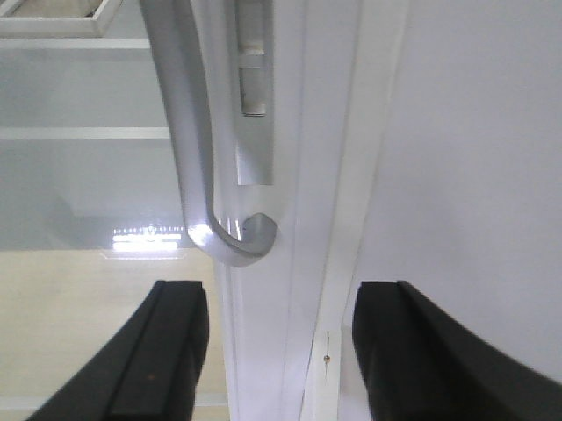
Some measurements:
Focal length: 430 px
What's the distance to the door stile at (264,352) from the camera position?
approx. 496 mm
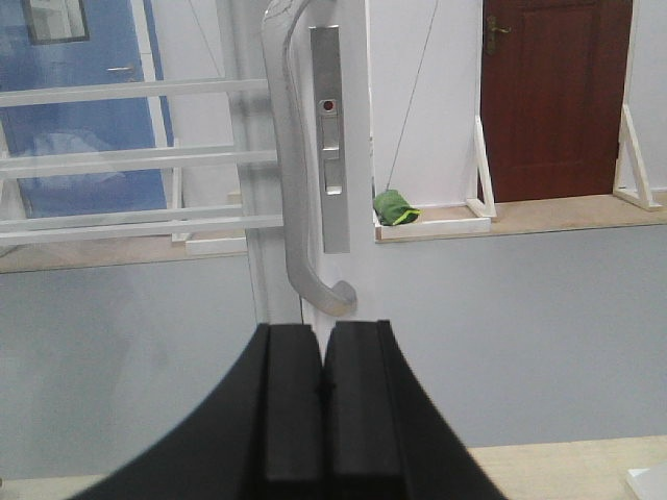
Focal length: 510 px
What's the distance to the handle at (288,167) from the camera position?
approx. 486 mm
